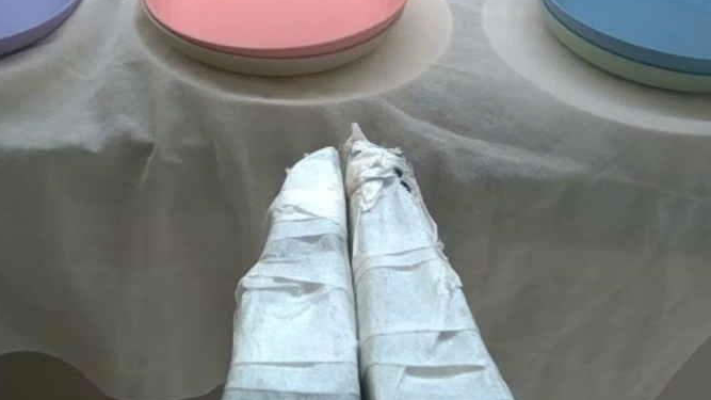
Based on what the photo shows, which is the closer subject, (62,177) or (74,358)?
(62,177)

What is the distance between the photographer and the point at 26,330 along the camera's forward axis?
0.511 meters

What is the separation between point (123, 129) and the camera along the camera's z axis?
17.70 inches

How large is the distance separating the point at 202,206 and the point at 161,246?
4.3cm

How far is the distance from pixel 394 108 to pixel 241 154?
0.106 metres

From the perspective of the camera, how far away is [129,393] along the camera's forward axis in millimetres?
520

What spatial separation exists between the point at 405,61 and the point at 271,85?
0.098 m

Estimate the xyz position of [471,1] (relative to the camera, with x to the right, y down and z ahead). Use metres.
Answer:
(0.091, -0.158, 0.564)

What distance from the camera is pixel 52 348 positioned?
515 mm

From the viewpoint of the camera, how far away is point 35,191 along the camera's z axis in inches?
17.47

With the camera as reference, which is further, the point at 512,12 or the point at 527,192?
the point at 512,12

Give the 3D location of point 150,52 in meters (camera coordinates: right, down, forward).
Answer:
(-0.143, -0.102, 0.471)

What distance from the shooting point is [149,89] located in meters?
0.458

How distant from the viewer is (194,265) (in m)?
0.480

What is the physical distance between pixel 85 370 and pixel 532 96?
39.2cm

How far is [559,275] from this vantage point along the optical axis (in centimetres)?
49.7

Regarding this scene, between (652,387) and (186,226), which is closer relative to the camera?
(186,226)

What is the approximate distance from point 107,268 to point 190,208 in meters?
0.075

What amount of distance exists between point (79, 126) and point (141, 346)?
0.168m

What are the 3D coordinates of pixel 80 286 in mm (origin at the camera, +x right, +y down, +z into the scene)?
(-196, 62, 473)

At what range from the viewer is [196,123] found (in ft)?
1.475
